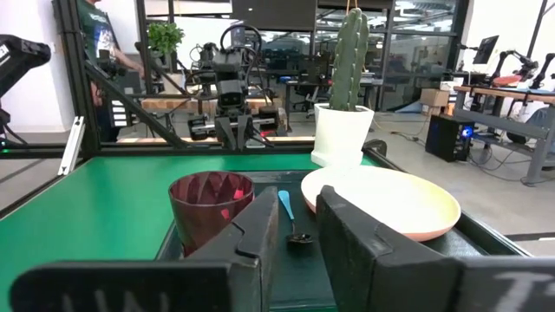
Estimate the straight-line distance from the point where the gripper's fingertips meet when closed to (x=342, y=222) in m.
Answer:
0.034

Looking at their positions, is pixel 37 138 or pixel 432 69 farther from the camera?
pixel 432 69

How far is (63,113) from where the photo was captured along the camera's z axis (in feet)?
12.440

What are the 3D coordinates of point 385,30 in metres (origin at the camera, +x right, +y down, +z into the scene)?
(1.909, -2.144, 4.892)

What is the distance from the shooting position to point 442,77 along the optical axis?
16.614 ft

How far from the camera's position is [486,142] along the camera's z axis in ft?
10.785

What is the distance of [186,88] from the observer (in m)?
1.884

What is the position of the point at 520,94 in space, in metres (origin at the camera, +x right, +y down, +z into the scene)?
(2.328, -0.561, 2.661)

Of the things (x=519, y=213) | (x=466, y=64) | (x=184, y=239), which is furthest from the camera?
(x=466, y=64)

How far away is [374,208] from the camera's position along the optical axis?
1.566ft

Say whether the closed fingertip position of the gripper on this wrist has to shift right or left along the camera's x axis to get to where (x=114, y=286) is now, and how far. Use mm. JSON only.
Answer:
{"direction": "left", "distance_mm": 31}

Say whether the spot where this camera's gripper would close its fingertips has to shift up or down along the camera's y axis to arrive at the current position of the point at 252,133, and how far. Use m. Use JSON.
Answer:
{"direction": "up", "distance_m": 0.063}

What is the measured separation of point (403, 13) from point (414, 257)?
5.799 metres

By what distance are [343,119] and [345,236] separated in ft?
1.877

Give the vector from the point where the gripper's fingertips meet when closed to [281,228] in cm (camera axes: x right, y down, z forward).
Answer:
(-0.2, 9.3, 31.5)

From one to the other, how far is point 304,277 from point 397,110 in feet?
18.326

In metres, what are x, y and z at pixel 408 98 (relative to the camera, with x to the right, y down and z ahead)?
(2.476, -1.042, 5.273)

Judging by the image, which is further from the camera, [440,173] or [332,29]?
[332,29]

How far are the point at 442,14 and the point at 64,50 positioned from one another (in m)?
5.837

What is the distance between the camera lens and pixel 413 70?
5113 millimetres

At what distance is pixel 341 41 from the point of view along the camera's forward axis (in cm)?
60.8

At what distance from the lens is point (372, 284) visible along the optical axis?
0.061 meters

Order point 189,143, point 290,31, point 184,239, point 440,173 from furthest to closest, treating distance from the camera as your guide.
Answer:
point 290,31 > point 440,173 > point 189,143 > point 184,239

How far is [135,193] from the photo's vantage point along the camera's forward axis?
52.5 centimetres

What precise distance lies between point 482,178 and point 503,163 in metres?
0.627

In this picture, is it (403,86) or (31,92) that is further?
(403,86)

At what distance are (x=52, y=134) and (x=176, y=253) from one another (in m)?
4.323
